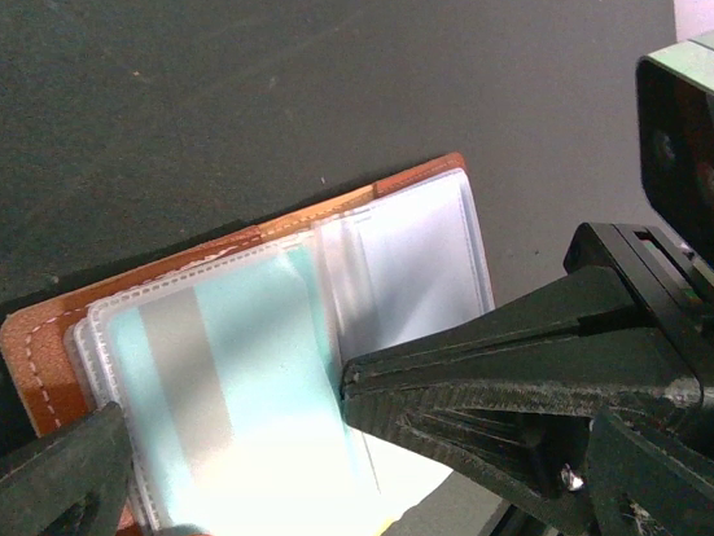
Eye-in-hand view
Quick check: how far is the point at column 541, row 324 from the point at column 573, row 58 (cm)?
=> It comes to 22.1 cm.
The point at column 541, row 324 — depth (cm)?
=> Roughly 13.0 cm.
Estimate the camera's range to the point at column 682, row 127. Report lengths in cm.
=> Close to 10.6 cm.
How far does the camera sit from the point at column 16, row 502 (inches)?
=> About 2.6 in.
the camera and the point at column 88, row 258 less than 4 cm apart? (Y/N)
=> N
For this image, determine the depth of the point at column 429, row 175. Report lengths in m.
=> Estimated at 0.176 m.
